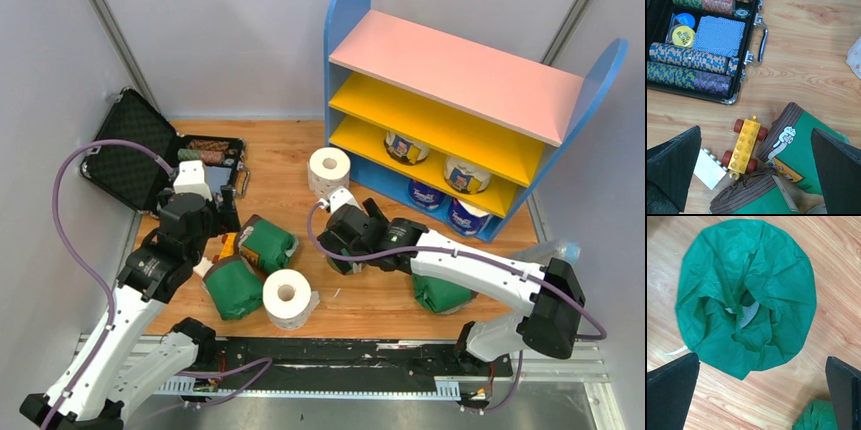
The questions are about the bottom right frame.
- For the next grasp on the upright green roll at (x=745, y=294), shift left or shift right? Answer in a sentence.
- With respect to the fingers, the upright green roll at (x=745, y=294) is located on the left.
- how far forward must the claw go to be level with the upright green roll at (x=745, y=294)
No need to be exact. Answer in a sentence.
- Projected onto the approach axis, the distance from the fingertips to the upright green roll at (x=745, y=294) comes to 5 centimeters.
